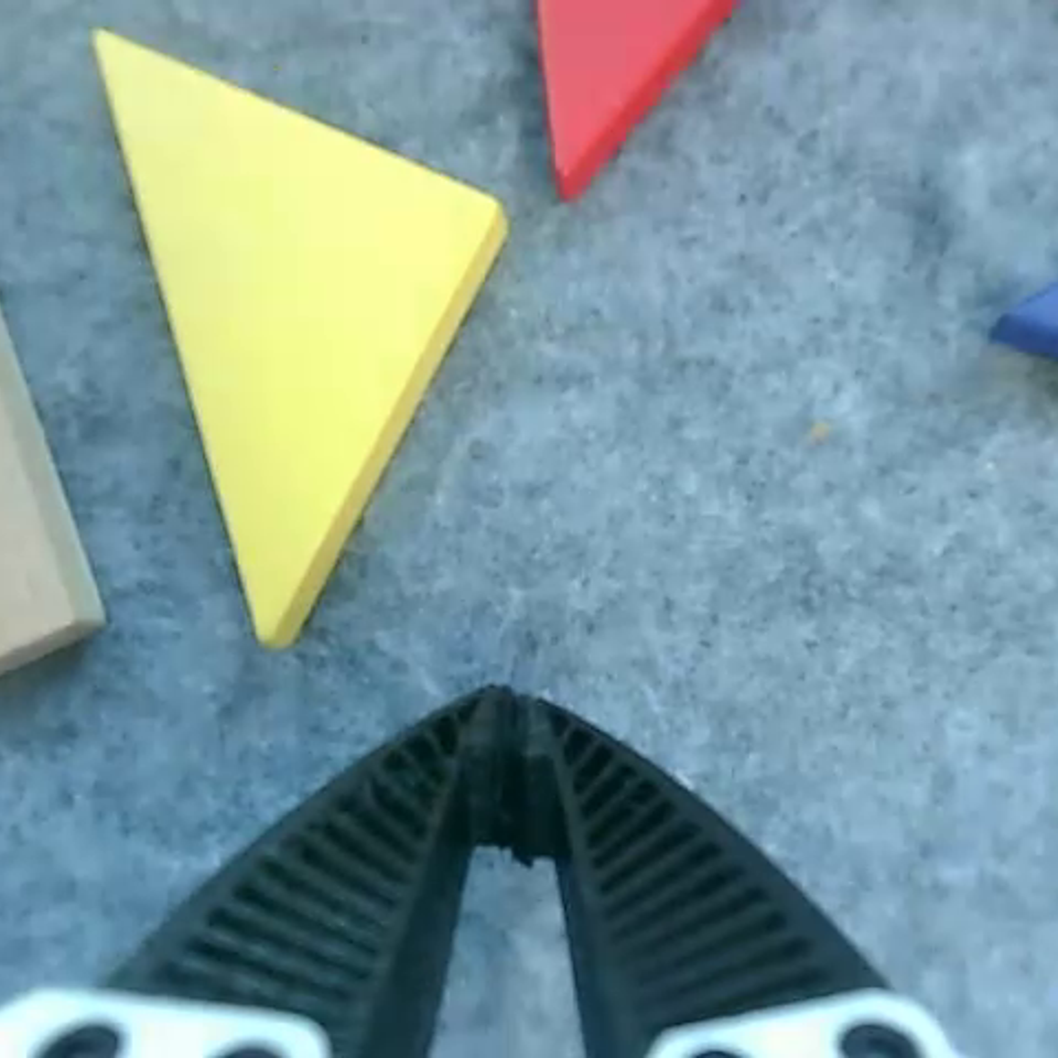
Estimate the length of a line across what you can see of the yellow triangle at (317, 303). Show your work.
Physical size ≈ 4.6 cm
Edges: (177, 342), (494, 255)
Apparent size = √((494 − 177)² + (342 − 255)²) = 329 px
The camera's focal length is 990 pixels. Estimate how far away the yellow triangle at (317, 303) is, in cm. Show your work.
Depth = focal length × physical size / apparent size = 990 × 4.6 / 329 = 13.8 cm
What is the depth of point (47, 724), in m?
0.143
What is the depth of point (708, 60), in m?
0.149
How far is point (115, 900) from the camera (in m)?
0.138
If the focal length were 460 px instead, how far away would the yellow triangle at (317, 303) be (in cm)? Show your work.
Depth = focal length × physical size / apparent size = 460 × 4.6 / 329 = 6.4 cm
